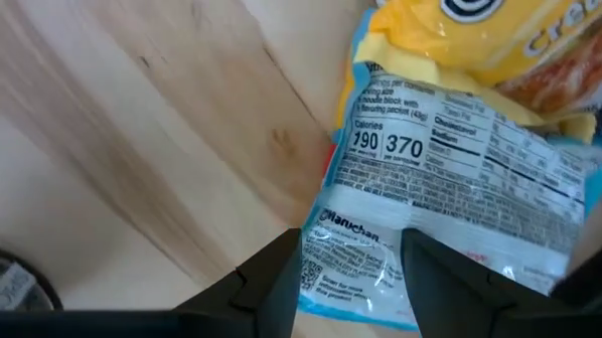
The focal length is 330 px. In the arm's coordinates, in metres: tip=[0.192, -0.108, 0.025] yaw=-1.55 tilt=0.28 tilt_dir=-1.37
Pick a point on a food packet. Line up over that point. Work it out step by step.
Food packet: at (536, 54)
Where the gripper would land: (355, 240)
Offset right in the picture ~ 0.061 m
Offset up in the picture ~ 0.059 m
Picture right, in the arm's axes = (cos(yaw), sin(yaw)) = (cos(-1.55), sin(-1.55)) = (0.021, -1.000)
Picture up, in the arm's axes = (-sin(yaw), cos(yaw)) = (1.000, 0.021)
Move = offset right * picture right + offset up * picture up = 0.061 * (0.021, -1.000) + 0.059 * (1.000, 0.021) = (0.060, -0.060) m
Goal = tip + move = (0.192, -0.108) + (0.060, -0.060) = (0.252, -0.168) m
Length of the move = sqrt(0.060**2 + (-0.060)**2) = 0.085 m
Lined up before the move (within 0.02 m)? 0.085 >= 0.02, so no
